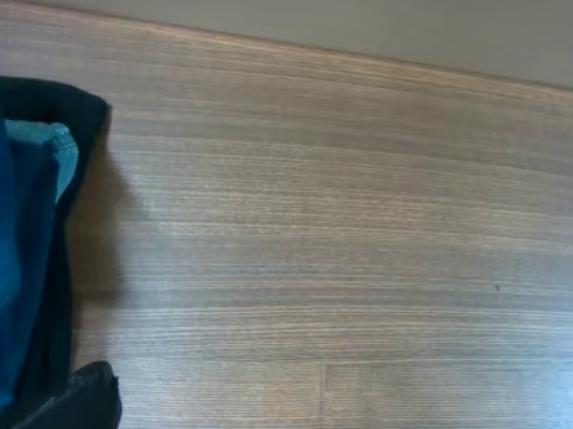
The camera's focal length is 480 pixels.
[request] Verify: pixel x=25, y=220 has smaller depth from the camera than pixel x=560, y=267.
[reply] Yes.
[request] For this image, determine the depth of pixel x=2, y=255. In centimeters, please. Answer in a sentence.
[reply] The range from the camera to pixel x=2, y=255 is 28.2 centimeters.
[request] Pixel x=248, y=360 is how far from the camera? In centimeters, please. Answer in a sentence.
[reply] The distance between the lens and pixel x=248, y=360 is 37.1 centimeters.
[request] How far from pixel x=248, y=360 is pixel x=93, y=289? In centimeters, please. Answer in a sentence.
[reply] As the crow flies, pixel x=93, y=289 to pixel x=248, y=360 is 12.8 centimeters.
[request] Determine whether pixel x=93, y=289 is positioned at a distance of less than 80 centimeters from the camera.
[reply] Yes.
[request] Give me the depth of pixel x=122, y=312. In centimeters, please. Answer in a sentence.
[reply] Looking through the camera, pixel x=122, y=312 is about 37.5 centimeters away.
